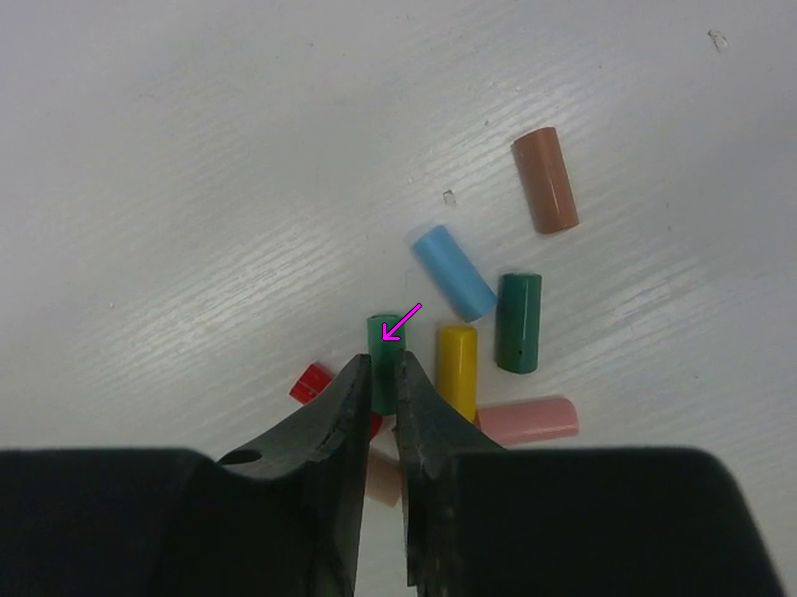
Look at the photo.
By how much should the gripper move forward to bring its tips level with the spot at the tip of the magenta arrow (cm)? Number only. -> 1.0
